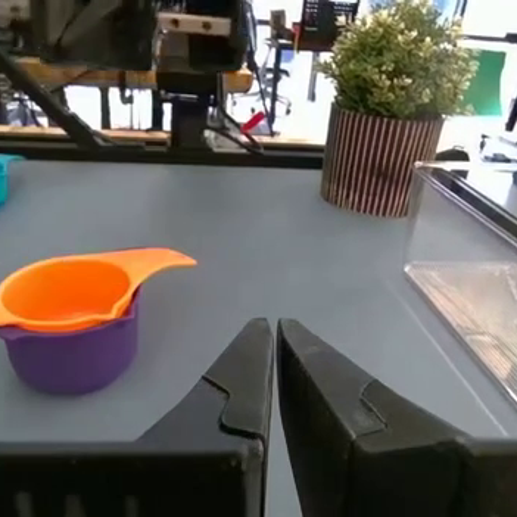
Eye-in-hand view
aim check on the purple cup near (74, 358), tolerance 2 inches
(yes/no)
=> No.
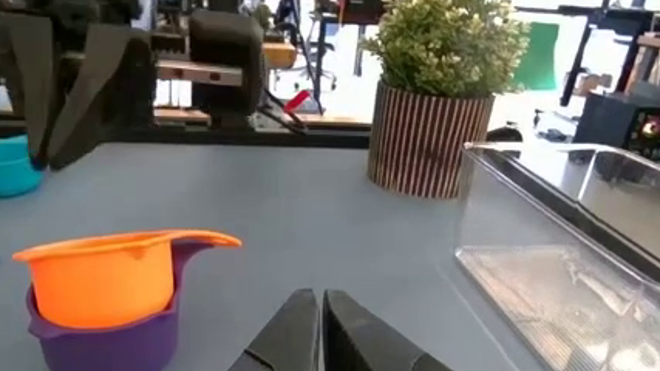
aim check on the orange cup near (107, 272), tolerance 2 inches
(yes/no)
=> No.
